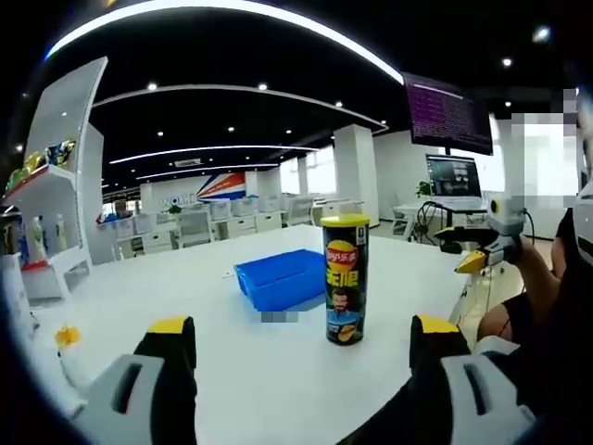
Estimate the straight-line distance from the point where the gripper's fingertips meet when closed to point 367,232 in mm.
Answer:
161

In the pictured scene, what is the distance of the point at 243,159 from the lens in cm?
577.8

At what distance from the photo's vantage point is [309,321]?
0.356 m

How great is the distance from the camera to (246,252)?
2.828 ft

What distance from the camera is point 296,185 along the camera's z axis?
20.125 ft

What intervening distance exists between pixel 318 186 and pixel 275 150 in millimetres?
1783

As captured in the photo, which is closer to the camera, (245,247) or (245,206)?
(245,247)

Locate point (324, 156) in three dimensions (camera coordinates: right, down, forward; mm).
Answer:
(674, -2109, 5606)

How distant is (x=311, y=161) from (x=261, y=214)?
3775 mm

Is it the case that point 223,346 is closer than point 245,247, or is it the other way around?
point 223,346

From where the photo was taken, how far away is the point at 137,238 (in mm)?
1847

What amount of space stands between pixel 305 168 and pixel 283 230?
4.980 m

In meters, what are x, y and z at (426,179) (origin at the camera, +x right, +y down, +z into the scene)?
(3.069, -1.151, 4.007)

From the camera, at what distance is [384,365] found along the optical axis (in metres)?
0.214

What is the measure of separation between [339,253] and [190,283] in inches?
20.86

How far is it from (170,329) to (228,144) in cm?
576.0

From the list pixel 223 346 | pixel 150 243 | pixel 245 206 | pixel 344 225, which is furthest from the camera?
pixel 245 206

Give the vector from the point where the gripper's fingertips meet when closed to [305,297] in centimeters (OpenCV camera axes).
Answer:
(0.9, 11.4, 30.5)

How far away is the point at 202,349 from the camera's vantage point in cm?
26.3

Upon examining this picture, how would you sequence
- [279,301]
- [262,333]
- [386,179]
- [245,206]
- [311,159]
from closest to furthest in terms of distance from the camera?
[262,333] < [279,301] < [245,206] < [386,179] < [311,159]

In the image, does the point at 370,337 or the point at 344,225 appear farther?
the point at 370,337

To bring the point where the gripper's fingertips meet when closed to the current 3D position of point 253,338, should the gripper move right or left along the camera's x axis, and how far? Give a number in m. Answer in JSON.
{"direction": "left", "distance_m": 0.088}

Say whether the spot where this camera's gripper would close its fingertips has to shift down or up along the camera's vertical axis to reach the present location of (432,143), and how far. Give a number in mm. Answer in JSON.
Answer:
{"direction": "up", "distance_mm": 434}

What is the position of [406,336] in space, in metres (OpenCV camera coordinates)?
(0.180, 0.192, 0.262)

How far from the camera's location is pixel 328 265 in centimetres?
26.4

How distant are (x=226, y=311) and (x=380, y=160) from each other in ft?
18.469

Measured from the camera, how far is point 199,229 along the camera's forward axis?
2236 millimetres
